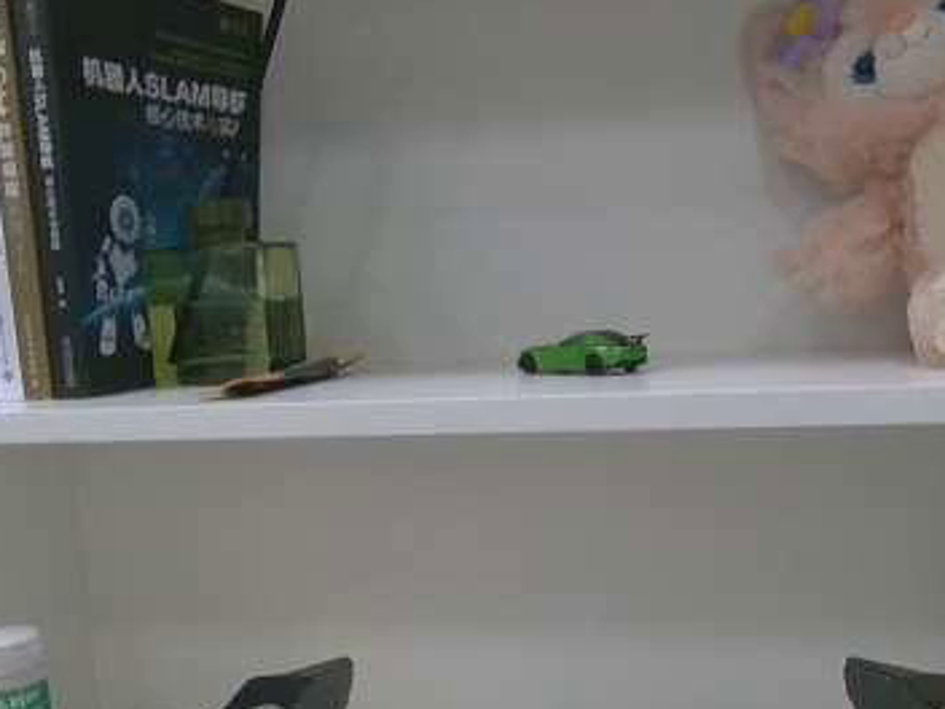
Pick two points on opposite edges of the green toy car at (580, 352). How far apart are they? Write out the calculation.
Real size ≈ 7.9 cm
Edges: (519, 354), (647, 350)
Apparent size = √((647 - 519)² + (354 - 350)²) = 128 px
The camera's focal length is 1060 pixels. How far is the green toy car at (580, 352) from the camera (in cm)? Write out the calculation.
Distance = focal length · real size / apparent size = 1060 · 7.9 / 128 = 65.4 cm
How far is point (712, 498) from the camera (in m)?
0.752
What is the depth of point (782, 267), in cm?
64.1
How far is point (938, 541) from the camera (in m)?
0.724
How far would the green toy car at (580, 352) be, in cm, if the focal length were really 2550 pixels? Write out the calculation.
Distance = focal length · real size / apparent size = 2550 · 7.9 / 128 = 157.4 cm
